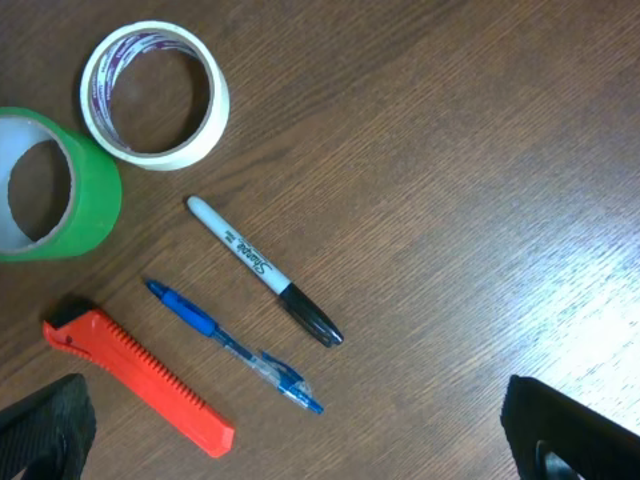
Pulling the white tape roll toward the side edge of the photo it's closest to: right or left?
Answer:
left
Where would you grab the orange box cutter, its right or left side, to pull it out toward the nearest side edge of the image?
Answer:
left
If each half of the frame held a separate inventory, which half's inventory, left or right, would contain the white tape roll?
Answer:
left
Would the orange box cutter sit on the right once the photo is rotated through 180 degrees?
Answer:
yes
